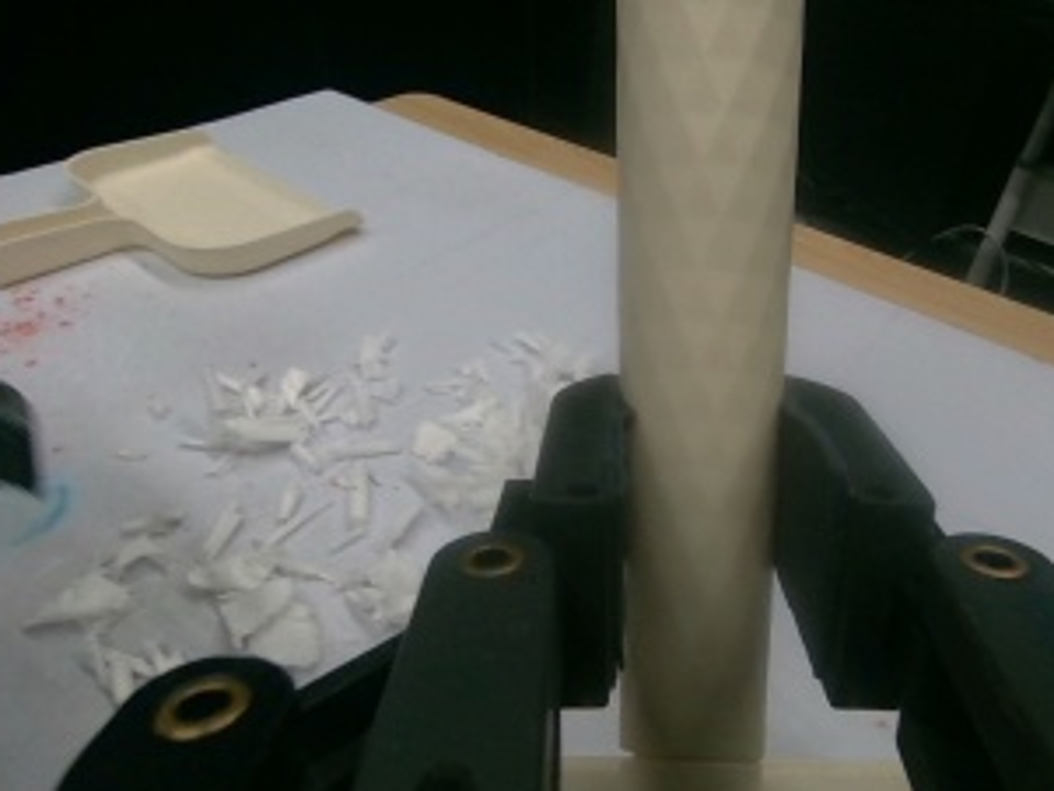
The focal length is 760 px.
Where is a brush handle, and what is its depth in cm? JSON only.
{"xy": [709, 351], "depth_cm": 9.1}
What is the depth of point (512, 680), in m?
0.058
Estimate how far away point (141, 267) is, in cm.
41.7
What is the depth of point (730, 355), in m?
0.091
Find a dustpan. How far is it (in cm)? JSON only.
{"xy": [176, 197], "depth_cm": 47.7}
